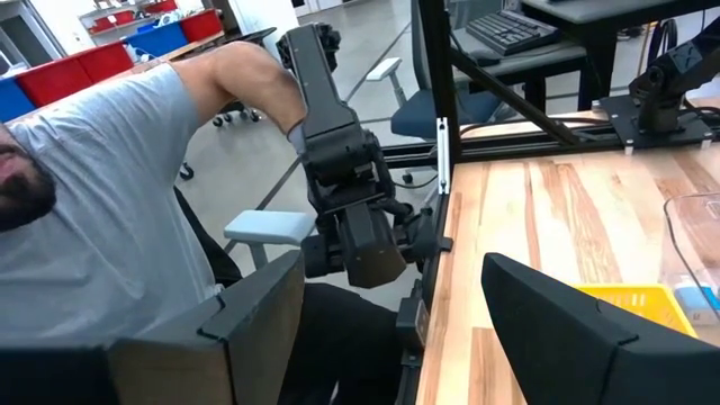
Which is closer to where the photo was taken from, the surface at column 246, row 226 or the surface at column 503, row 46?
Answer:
the surface at column 246, row 226
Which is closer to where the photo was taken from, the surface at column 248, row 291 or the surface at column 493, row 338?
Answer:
the surface at column 248, row 291
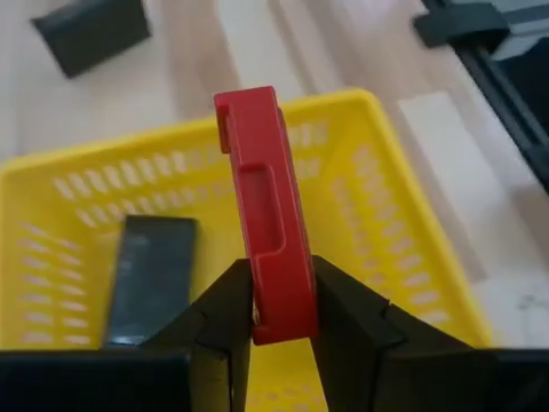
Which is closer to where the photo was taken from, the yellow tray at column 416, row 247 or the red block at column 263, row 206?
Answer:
the red block
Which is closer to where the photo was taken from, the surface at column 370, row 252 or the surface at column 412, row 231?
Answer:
the surface at column 412, row 231
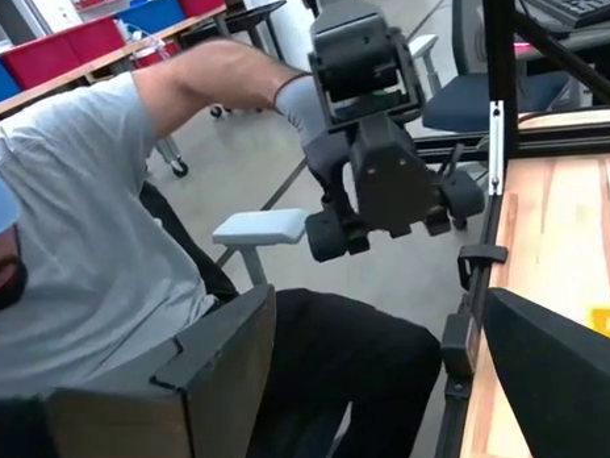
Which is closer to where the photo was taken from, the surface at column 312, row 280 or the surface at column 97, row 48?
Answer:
the surface at column 312, row 280
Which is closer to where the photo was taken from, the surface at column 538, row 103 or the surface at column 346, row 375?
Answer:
the surface at column 346, row 375
